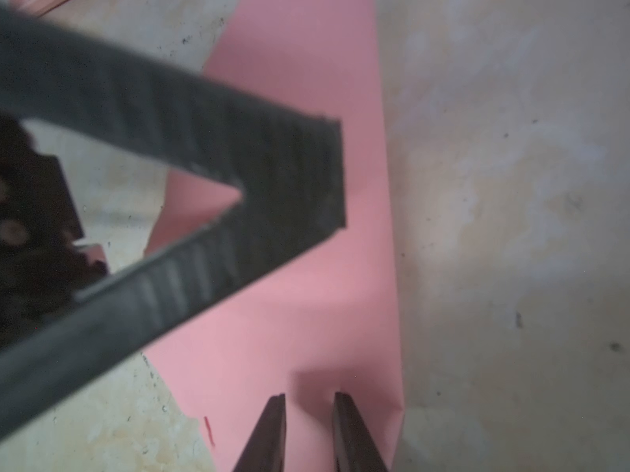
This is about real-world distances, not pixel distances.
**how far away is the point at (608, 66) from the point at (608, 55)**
I get 0.3 cm.

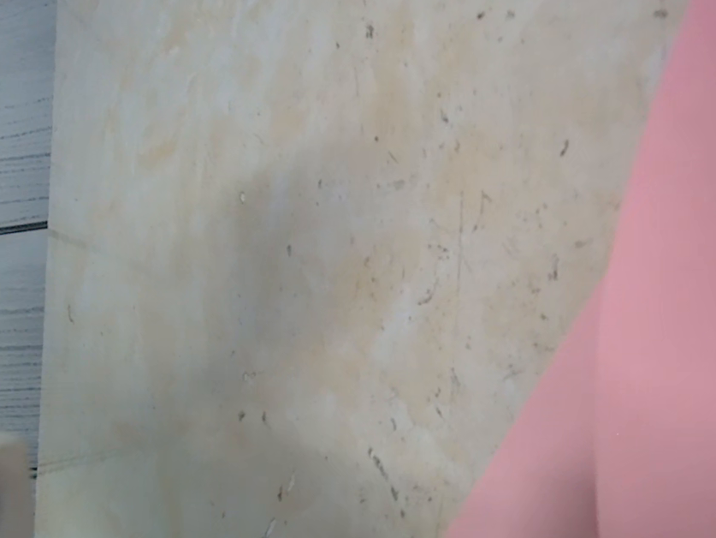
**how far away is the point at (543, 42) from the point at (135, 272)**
I get 29.0 cm.

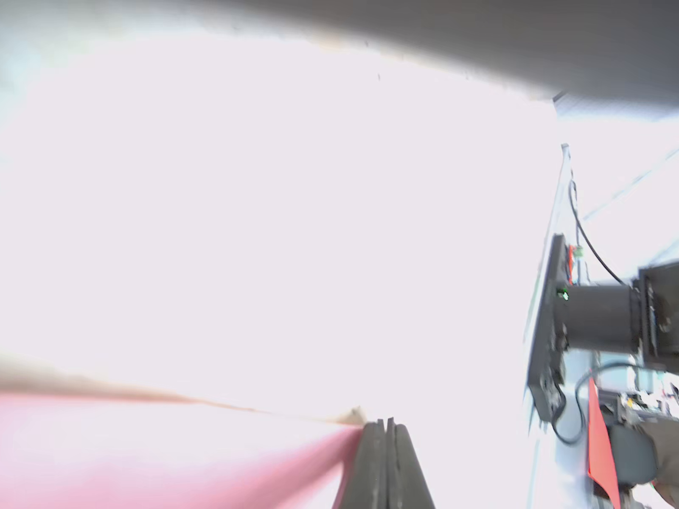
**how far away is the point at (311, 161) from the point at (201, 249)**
I get 4.0 cm.

